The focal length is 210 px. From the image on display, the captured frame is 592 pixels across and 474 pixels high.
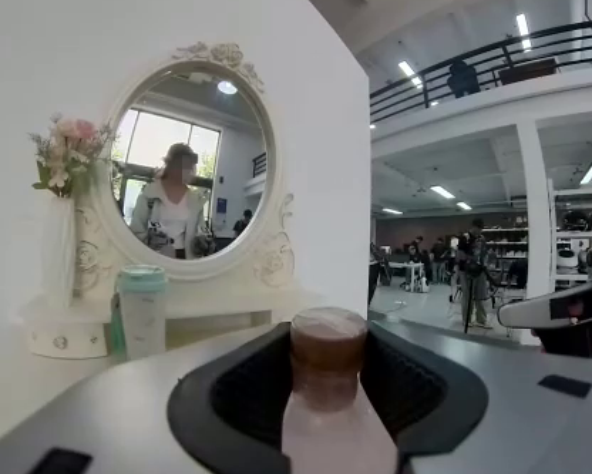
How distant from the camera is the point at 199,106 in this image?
56.1 centimetres

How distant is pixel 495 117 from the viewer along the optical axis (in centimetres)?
154.9

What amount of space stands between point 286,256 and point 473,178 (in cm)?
457.7

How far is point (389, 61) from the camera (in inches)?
145.13

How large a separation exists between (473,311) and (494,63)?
136.68 inches

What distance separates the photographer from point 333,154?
2.804 ft

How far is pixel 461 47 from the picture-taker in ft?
8.484

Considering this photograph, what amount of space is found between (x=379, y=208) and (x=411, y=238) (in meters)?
1.204

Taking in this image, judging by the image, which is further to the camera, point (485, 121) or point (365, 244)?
point (485, 121)

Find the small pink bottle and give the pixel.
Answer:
(333, 437)

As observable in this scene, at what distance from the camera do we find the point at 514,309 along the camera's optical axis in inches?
5.72

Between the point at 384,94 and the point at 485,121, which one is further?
the point at 384,94

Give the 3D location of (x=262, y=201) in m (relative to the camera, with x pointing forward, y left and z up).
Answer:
(0.664, 0.105, 0.110)

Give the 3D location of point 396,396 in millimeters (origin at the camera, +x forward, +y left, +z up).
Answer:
(67, -36, -62)

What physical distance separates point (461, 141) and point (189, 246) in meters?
3.023

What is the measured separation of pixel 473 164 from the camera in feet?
9.097

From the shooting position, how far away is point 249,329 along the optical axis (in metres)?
0.569

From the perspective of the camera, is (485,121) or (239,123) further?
(485,121)
